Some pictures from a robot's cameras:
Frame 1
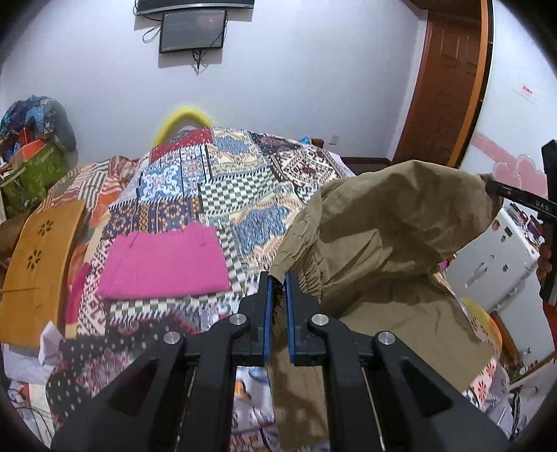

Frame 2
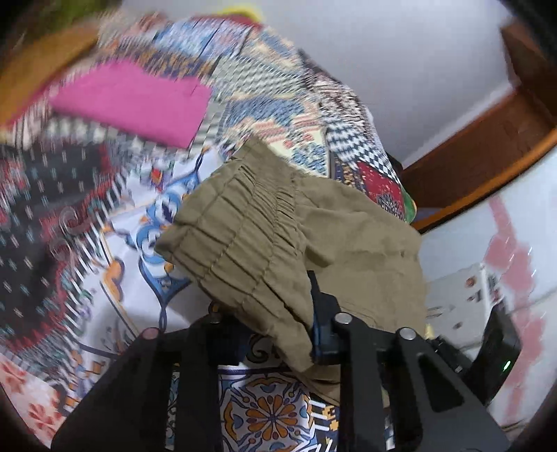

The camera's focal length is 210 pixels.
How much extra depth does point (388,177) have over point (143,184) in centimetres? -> Approximately 24.9 centimetres.
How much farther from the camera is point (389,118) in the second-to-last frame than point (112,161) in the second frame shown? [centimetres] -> 170.6 centimetres.
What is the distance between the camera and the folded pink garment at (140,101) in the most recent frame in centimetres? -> Approximately 20.5 centimetres.
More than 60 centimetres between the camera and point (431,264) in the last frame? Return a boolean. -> True
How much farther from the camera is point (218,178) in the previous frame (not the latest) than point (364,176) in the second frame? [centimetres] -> 20.2 centimetres.
